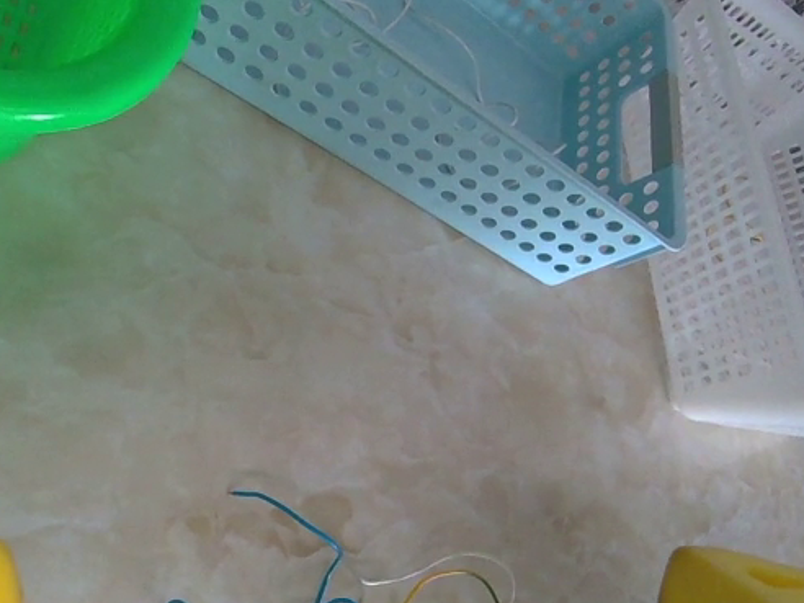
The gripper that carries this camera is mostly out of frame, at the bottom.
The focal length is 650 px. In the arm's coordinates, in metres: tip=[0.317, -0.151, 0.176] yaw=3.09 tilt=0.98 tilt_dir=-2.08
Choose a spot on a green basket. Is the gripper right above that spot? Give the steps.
Green basket: at (23, 25)
Spot straight below the gripper: (76, 587)
Offset right in the image ≈ -0.057 m
Offset up in the image ≈ 0.216 m
Image right, in the arm's axes = (cos(yaw), sin(yaw)) = (cos(3.09), sin(3.09)) = (-0.999, 0.052)
Image up, in the arm's axes = (-sin(yaw), cos(yaw)) = (-0.052, -0.999)
Move = offset right · image right + offset up · image up = -0.057 · (-0.999, 0.052) + 0.216 · (-0.052, -0.999) = (0.046, -0.219) m
New position = tip + move = (0.317, -0.151) + (0.046, -0.219) = (0.363, -0.370) m
Distance to move = √(0.046² + (-0.219)²) = 0.224 m
Lined up (within 0.02 m)? 0.224 ≥ 0.02, so no
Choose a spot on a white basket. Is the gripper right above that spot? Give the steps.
White basket: at (763, 296)
Spot straight below the gripper: (76, 587)
Offset right in the image ≈ 0.336 m
Offset up in the image ≈ 0.163 m
Image right, in the arm's axes = (cos(yaw), sin(yaw)) = (cos(3.09), sin(3.09)) = (-0.999, 0.052)
Image up, in the arm's axes = (-sin(yaw), cos(yaw)) = (-0.052, -0.999)
Move = offset right · image right + offset up · image up = 0.336 · (-0.999, 0.052) + 0.163 · (-0.052, -0.999) = (-0.344, -0.145) m
New position = tip + move = (0.317, -0.151) + (-0.344, -0.145) = (-0.027, -0.296) m
Distance to move = √((-0.344)² + (-0.145)²) = 0.373 m
Lined up (within 0.02 m)? 0.373 ≥ 0.02, so no
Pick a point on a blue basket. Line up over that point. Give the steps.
Blue basket: at (505, 144)
Spot straight below the gripper: (76, 587)
Offset right in the image ≈ 0.144 m
Offset up in the image ≈ 0.196 m
Image right, in the arm's axes = (cos(yaw), sin(yaw)) = (cos(3.09), sin(3.09)) = (-0.999, 0.052)
Image up, in the arm's axes = (-sin(yaw), cos(yaw)) = (-0.052, -0.999)
Move = offset right · image right + offset up · image up = 0.144 · (-0.999, 0.052) + 0.196 · (-0.052, -0.999) = (-0.154, -0.188) m
New position = tip + move = (0.317, -0.151) + (-0.154, -0.188) = (0.163, -0.339) m
Distance to move = √((-0.154)² + (-0.188)²) = 0.243 m
Lined up already (within 0.02 m)? 0.243 ≥ 0.02, so no
